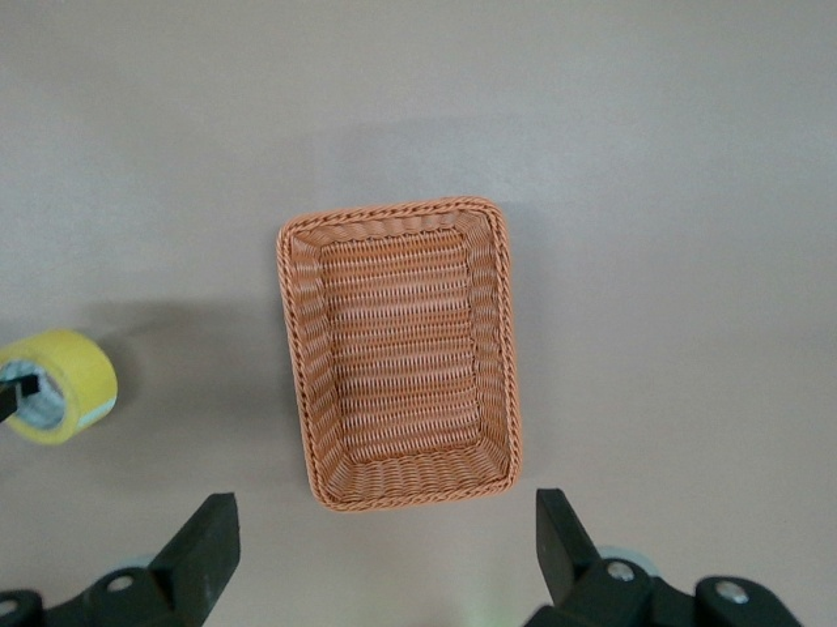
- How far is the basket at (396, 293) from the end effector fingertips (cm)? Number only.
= 44.6
